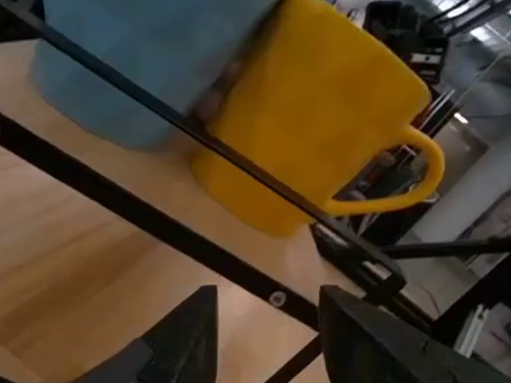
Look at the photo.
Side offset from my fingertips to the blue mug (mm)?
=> 36 left
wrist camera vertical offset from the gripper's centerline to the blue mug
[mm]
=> 70 up
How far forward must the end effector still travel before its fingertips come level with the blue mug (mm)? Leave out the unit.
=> 83
